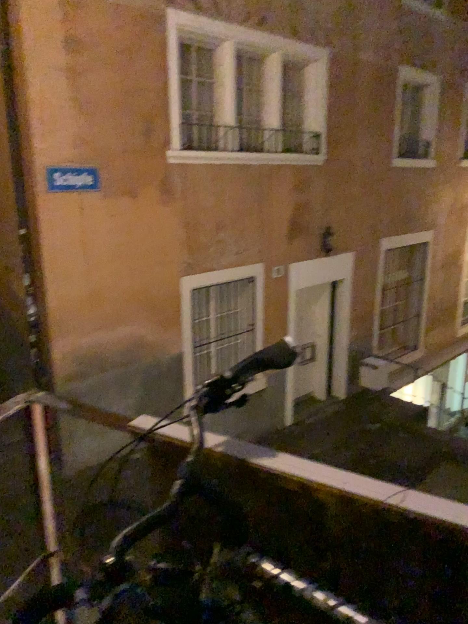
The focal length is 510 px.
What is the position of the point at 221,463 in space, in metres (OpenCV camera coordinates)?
(-0.02, 0.29, 0.95)

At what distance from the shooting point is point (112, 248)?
4973 mm

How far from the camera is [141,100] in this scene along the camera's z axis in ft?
16.3

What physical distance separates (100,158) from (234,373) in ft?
14.2

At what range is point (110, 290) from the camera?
499 centimetres

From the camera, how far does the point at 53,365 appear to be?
4.87 metres

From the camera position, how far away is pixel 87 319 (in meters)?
4.91

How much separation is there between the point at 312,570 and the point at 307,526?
10 cm

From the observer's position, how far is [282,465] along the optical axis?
0.90m

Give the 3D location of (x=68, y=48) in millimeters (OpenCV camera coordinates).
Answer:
(-1406, -2188, 4395)

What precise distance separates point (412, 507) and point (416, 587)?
0.16 m

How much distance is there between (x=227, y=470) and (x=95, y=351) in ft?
13.9

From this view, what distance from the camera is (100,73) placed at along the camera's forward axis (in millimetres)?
4621

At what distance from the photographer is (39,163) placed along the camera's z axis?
4.43 m

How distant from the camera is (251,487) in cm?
98

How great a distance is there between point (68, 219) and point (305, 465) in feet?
14.0

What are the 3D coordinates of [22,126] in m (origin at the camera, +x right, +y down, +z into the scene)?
(-1.78, -1.50, 4.34)
